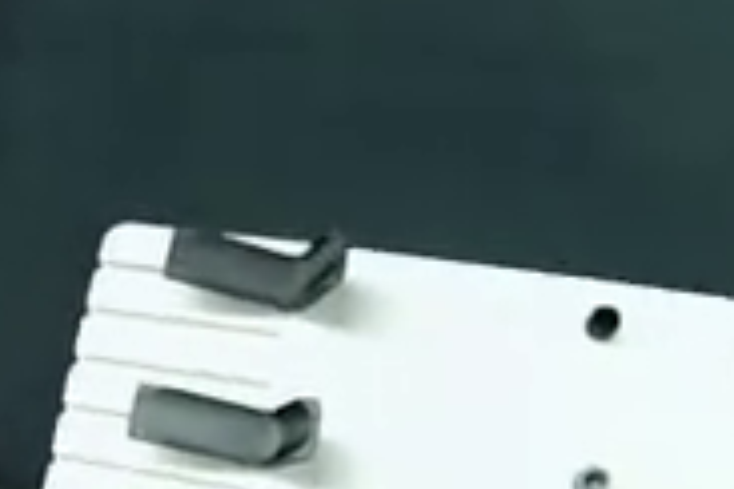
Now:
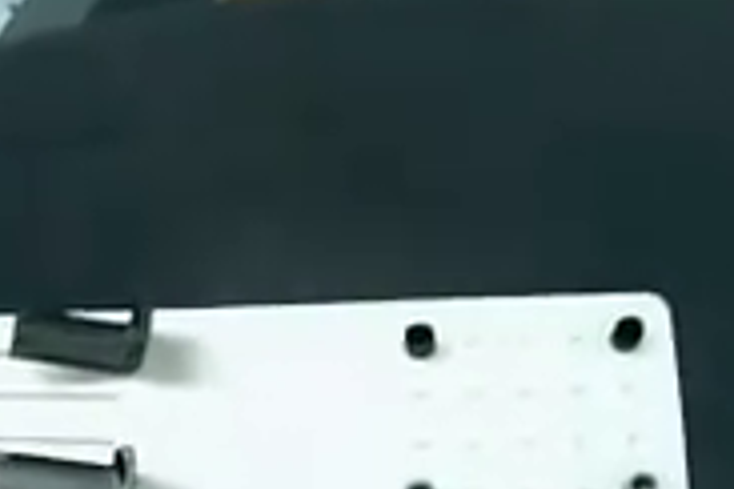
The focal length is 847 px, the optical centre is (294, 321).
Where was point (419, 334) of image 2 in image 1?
[603, 317]
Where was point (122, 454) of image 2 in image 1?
[299, 405]
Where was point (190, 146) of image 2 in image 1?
[364, 73]
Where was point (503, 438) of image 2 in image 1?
[673, 434]
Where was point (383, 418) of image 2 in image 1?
[562, 397]
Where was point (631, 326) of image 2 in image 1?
out of view
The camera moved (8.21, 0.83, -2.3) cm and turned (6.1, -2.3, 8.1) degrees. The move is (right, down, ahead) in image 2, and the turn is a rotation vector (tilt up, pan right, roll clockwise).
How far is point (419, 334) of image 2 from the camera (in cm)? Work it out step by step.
Same point in image 1: (603, 317)
Lens distortion: too large to triangulate
Estimated depth: about 31.9 cm
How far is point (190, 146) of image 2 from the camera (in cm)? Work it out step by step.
Same point in image 1: (364, 73)
Lens distortion: too large to triangulate
Estimated depth: about 39.6 cm
